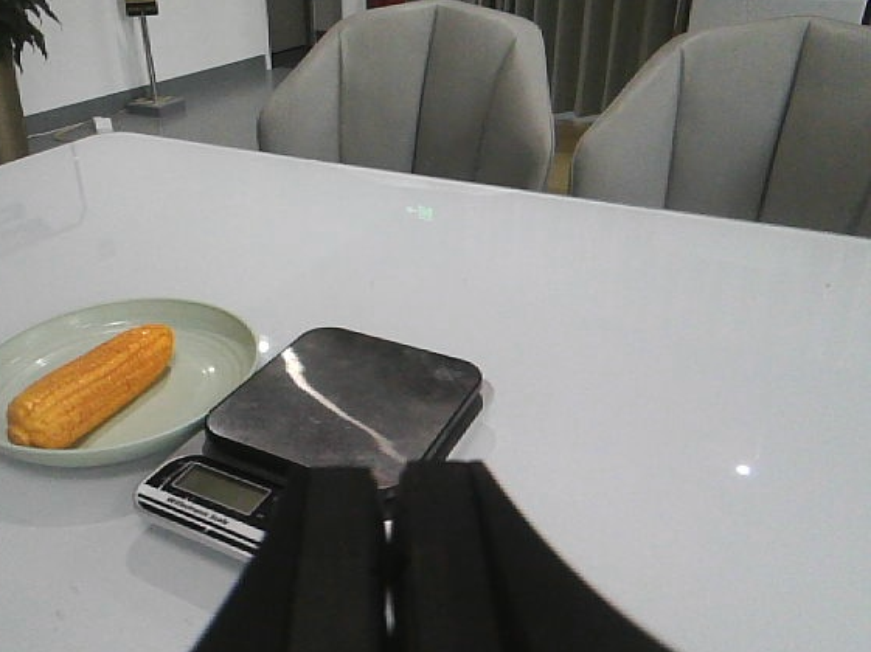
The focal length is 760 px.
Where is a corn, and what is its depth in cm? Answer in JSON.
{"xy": [86, 391], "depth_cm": 48.6}
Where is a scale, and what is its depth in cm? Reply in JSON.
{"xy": [351, 399], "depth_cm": 47.3}
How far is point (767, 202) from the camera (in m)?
1.068
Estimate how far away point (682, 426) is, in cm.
50.9
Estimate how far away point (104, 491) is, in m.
0.461
